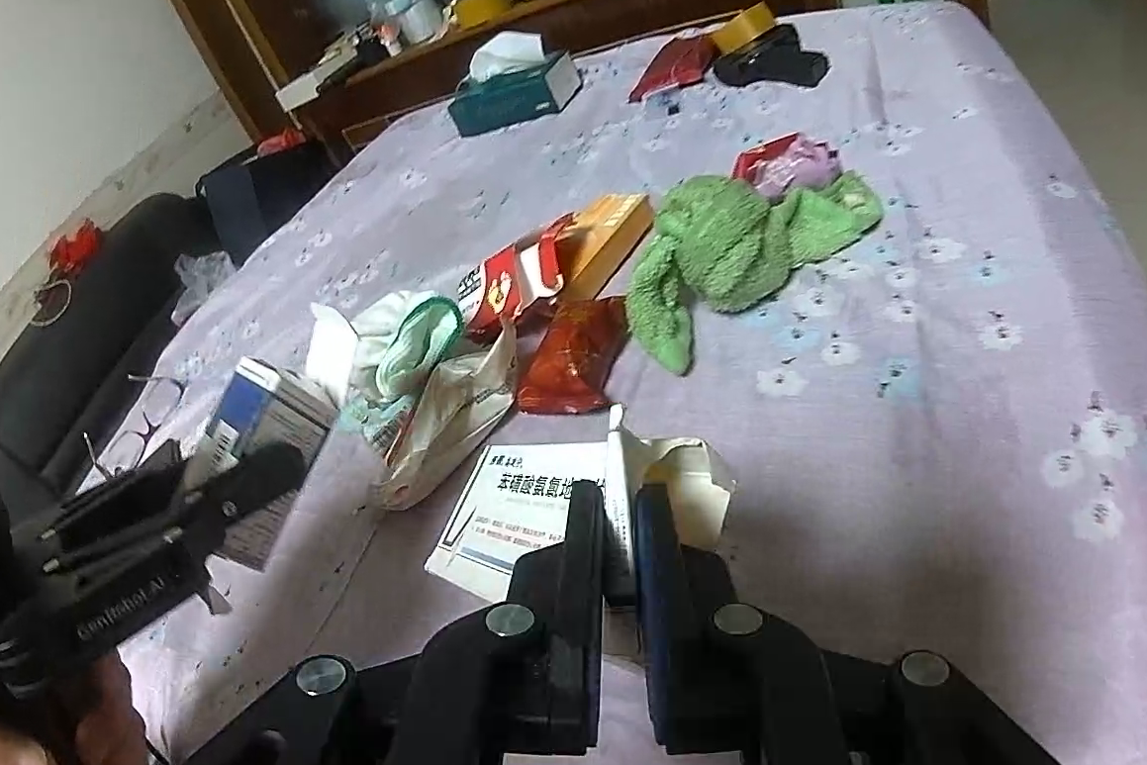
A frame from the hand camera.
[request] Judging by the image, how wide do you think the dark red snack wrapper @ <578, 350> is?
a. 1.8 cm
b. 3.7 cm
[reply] b
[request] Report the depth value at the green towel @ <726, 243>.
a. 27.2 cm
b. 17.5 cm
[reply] a
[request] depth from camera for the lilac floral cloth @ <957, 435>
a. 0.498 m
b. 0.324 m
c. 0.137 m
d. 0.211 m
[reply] d
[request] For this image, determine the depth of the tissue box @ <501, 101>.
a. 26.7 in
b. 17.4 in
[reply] a
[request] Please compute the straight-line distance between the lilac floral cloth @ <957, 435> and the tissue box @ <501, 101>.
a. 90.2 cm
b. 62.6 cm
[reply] b
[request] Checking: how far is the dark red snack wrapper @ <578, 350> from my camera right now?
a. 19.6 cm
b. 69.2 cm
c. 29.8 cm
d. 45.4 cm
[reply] c
